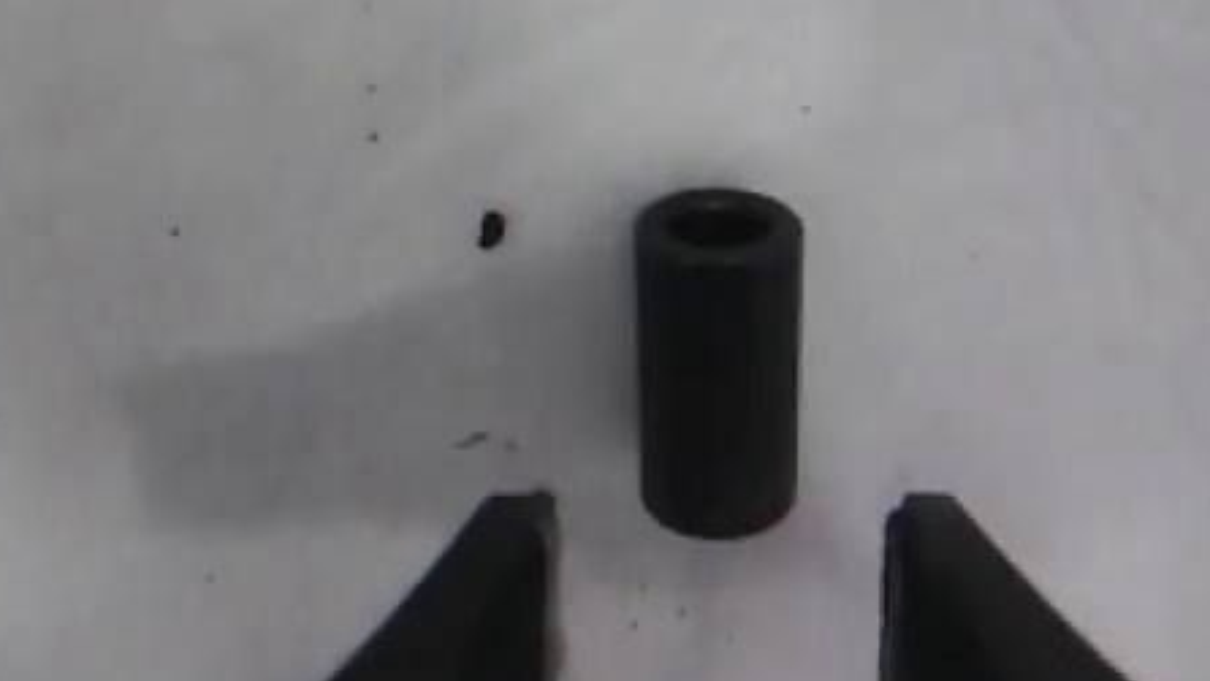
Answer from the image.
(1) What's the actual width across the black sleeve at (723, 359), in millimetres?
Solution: It measures about 18 millimetres.
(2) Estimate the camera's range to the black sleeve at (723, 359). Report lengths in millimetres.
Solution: 144 millimetres, roughly.
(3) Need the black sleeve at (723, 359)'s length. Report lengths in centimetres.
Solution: Estimated 4.1 centimetres.
